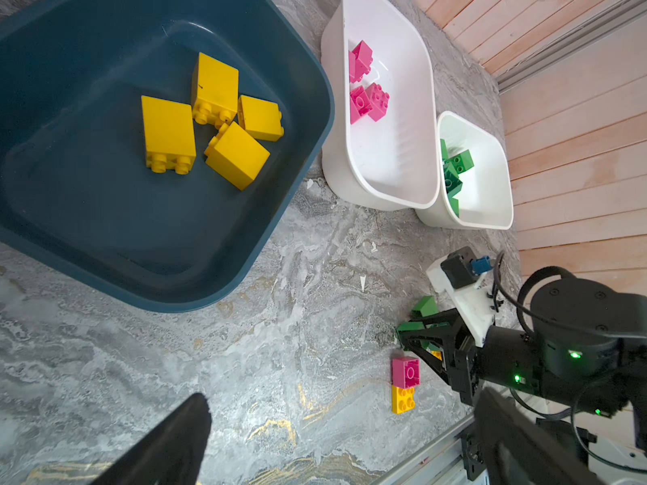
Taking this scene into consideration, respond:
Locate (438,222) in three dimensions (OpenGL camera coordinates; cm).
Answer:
(17.6, 2.8, -40.6)

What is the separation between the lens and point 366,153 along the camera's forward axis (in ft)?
1.240

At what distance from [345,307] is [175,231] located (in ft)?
0.629

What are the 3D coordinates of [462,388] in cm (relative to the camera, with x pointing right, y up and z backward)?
(14.9, -14.6, -27.7)

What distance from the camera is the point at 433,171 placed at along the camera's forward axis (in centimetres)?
36.2

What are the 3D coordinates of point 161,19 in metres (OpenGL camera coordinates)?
(-0.134, 0.175, -0.242)

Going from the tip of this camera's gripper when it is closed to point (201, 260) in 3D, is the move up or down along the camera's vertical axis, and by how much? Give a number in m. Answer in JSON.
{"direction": "up", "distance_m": 0.039}

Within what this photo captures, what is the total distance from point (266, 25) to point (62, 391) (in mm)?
306

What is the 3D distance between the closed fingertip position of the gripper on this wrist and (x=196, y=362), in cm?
18.2

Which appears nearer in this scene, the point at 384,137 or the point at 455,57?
the point at 384,137

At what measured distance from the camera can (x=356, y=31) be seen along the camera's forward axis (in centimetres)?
37.4

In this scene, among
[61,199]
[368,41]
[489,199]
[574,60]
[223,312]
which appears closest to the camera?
[61,199]

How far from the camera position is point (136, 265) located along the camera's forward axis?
0.215 metres

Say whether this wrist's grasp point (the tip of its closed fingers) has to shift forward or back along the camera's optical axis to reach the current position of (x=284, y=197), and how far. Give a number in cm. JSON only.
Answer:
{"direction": "forward", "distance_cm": 13.1}

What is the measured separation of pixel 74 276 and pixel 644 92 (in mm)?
954

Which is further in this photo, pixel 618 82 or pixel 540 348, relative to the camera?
pixel 618 82

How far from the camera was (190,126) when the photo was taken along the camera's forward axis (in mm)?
220

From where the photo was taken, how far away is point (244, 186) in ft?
0.853

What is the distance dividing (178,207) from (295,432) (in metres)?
0.227

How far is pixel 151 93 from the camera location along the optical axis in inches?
9.37

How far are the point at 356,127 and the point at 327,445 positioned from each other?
36.3 cm

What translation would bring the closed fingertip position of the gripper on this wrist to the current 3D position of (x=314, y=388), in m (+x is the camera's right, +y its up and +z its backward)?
(-0.014, -0.092, -0.195)

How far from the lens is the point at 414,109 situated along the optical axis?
396mm

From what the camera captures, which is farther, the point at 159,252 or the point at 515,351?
the point at 515,351

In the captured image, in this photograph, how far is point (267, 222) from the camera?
0.216 meters

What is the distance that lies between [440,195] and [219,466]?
1.205 ft

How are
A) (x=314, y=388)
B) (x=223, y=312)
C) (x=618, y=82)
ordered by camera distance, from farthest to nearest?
(x=618, y=82), (x=314, y=388), (x=223, y=312)
